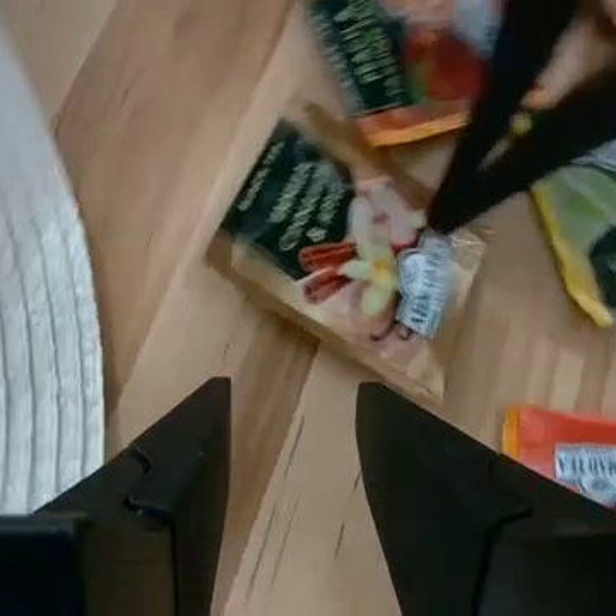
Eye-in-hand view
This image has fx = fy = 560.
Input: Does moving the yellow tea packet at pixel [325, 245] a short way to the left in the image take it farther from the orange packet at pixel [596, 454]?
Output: yes
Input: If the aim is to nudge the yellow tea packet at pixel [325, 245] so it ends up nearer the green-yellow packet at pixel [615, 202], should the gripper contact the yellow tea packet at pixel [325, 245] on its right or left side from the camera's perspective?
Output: left
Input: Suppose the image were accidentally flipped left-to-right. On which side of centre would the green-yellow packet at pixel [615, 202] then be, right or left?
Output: left
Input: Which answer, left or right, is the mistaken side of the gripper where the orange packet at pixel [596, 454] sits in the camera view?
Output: left
